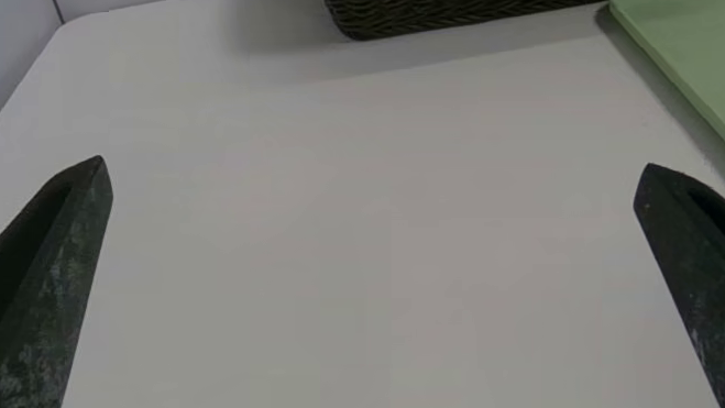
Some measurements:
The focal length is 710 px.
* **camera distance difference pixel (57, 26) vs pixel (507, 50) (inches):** 6.8
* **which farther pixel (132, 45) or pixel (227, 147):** pixel (132, 45)
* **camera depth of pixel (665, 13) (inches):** 18.0
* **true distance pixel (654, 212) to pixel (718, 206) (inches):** 0.5
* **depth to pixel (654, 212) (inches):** 4.7
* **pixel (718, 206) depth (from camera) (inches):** 4.3
